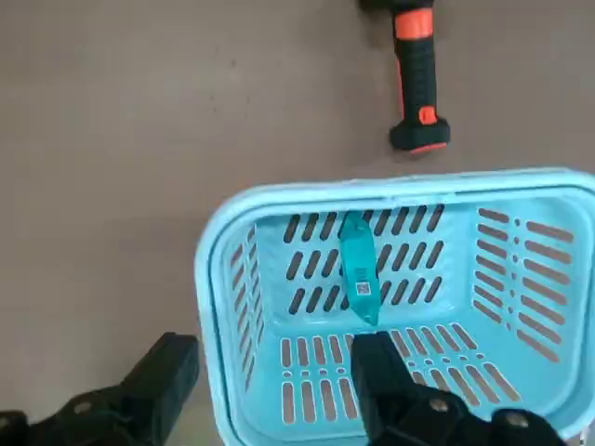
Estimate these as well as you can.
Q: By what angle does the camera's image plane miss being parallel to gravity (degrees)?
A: 77
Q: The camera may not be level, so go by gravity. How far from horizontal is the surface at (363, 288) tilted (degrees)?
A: 10
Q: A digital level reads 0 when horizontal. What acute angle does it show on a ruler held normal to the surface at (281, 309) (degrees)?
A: 88
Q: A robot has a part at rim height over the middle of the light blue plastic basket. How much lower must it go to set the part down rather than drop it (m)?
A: 0.180
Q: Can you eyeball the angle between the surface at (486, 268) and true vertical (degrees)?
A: 4
